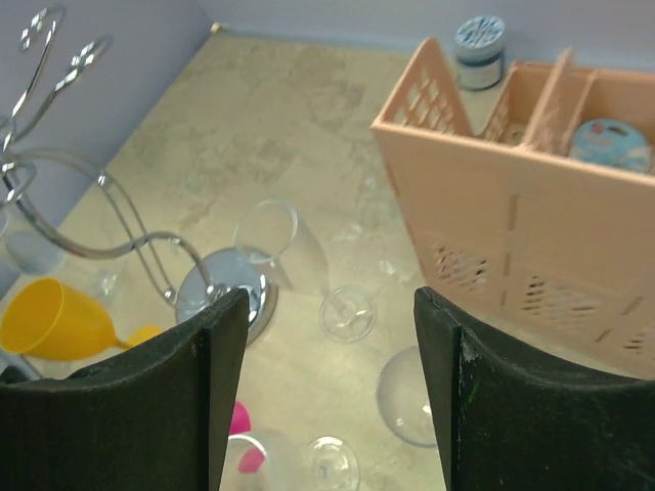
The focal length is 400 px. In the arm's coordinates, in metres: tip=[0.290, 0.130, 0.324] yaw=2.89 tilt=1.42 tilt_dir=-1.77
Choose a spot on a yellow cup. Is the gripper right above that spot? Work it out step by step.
Yellow cup: pixel (46, 307)
Where the gripper would land: (431, 410)
Gap right in the image ≈ -0.395 m
Gap up in the image ≈ 0.108 m
Image right, in the arm's axes = (cos(yaw), sin(yaw)) = (cos(2.89), sin(2.89)) = (-0.969, 0.249)
Image up, in the arm's axes = (-sin(yaw), cos(yaw)) = (-0.249, -0.969)
Move = gap right × image right + gap up × image up = -0.395 × (-0.969, 0.249) + 0.108 × (-0.249, -0.969) = (0.356, -0.203) m
Target = tip + move = (0.290, 0.130) + (0.356, -0.203) = (0.646, -0.073) m
Distance to move = √(0.356² + (-0.203)²) = 0.410 m
Lined up (within 0.02 m)? 0.410 ≥ 0.02, so no
